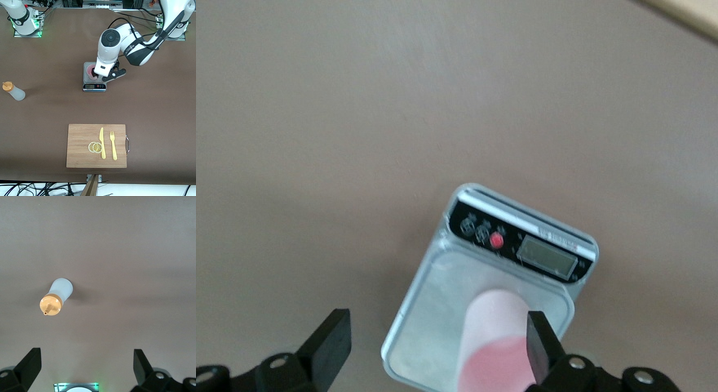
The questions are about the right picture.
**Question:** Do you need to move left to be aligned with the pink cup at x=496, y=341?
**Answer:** No

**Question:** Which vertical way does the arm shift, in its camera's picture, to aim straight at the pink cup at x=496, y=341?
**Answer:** down

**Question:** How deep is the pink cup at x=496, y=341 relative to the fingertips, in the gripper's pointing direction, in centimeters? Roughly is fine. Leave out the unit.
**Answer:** 5

